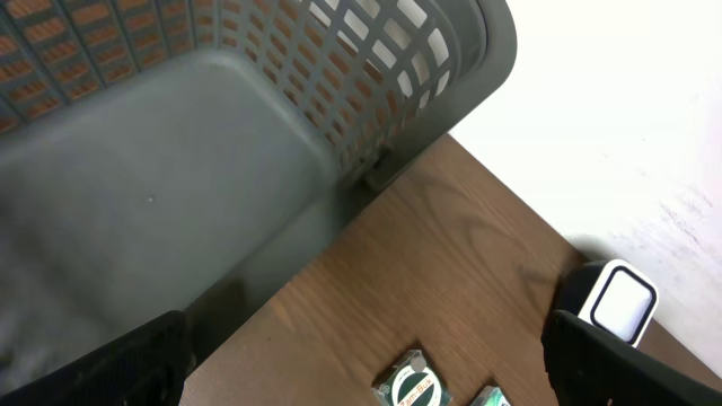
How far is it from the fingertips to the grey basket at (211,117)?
~0.359 metres

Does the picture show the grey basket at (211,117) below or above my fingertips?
above

